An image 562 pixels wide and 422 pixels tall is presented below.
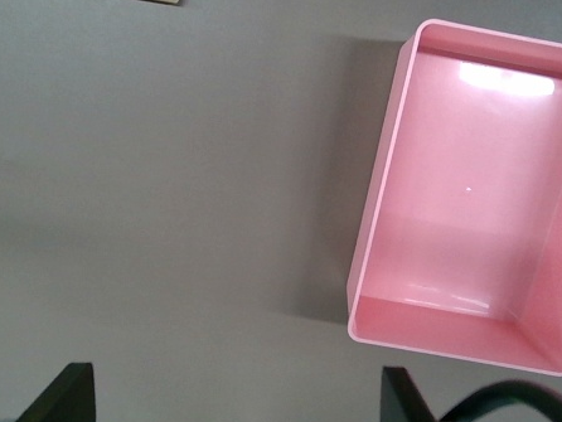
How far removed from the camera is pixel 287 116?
547mm

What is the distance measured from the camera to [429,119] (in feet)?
1.783

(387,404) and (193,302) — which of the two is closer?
(387,404)

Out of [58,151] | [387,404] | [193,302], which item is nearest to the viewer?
[387,404]

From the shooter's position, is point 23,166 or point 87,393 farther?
point 23,166

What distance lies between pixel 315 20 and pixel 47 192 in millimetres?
368

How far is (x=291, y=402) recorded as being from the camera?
635 mm

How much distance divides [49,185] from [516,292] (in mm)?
573

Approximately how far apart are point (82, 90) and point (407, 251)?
1.375 ft

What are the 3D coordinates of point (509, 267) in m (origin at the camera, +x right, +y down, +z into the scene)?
(0.273, 0.067, 0.585)

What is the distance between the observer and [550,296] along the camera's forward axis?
0.555 meters

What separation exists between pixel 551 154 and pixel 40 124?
58.4cm

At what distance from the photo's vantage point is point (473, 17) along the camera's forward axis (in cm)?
51.8

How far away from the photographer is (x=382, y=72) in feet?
1.753

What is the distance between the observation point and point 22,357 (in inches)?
24.63

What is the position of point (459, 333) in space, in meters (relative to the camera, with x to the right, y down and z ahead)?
(0.200, 0.137, 0.552)

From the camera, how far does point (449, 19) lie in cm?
52.0

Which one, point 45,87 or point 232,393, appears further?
point 232,393

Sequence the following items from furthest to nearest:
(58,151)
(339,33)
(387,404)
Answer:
(58,151) → (339,33) → (387,404)

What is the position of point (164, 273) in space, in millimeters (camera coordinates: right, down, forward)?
(-142, 77, 595)

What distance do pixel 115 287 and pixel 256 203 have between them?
206 millimetres

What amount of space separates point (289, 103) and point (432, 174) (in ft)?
0.599

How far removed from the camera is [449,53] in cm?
52.3
